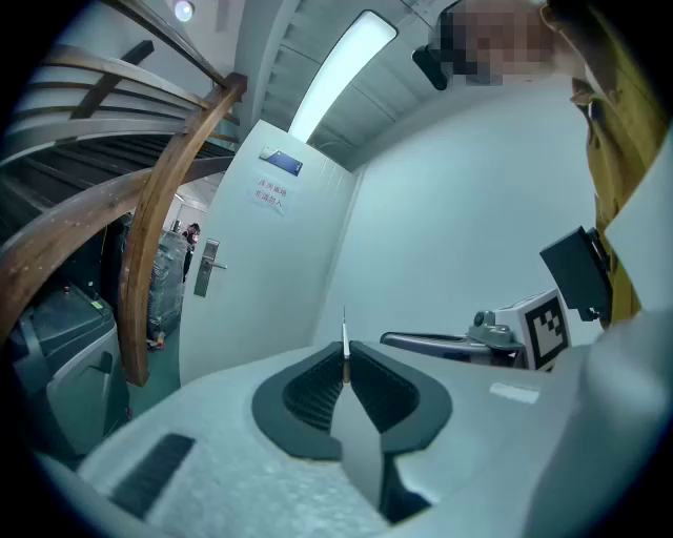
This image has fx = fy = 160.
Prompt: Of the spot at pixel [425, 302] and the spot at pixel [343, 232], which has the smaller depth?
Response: the spot at pixel [425, 302]

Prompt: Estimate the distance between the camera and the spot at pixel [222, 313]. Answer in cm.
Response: 82.3 cm

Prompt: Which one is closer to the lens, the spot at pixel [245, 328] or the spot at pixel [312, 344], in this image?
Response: the spot at pixel [245, 328]

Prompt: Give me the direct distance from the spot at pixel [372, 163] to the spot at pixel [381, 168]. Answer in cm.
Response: 16.5 cm

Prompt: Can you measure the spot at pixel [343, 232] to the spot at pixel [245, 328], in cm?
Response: 94.6 cm

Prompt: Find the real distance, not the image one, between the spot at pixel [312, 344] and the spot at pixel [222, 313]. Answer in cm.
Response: 67.1 cm

